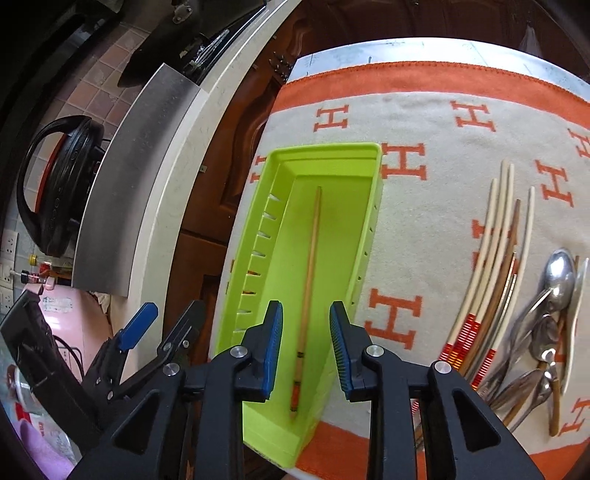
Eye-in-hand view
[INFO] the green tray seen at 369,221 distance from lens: 16 centimetres
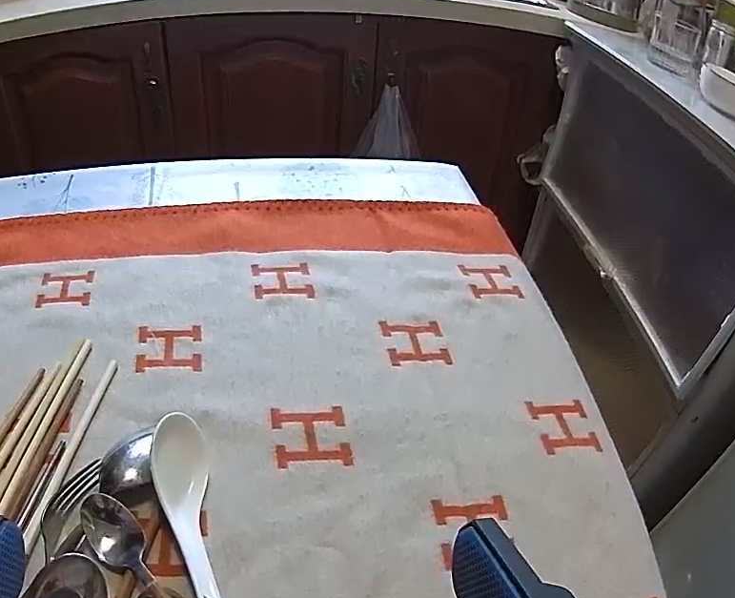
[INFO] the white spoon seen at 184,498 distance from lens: 30 centimetres
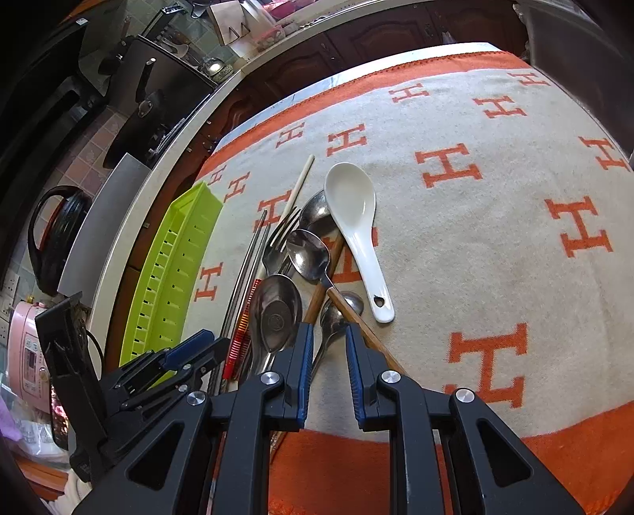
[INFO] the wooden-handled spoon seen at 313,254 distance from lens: 17 centimetres
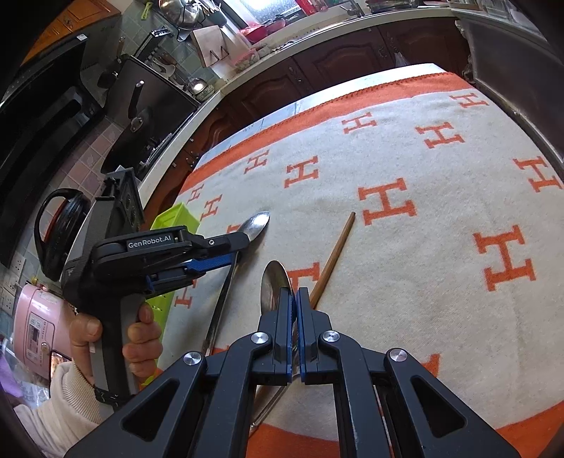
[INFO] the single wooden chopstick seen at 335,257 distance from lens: 17 centimetres
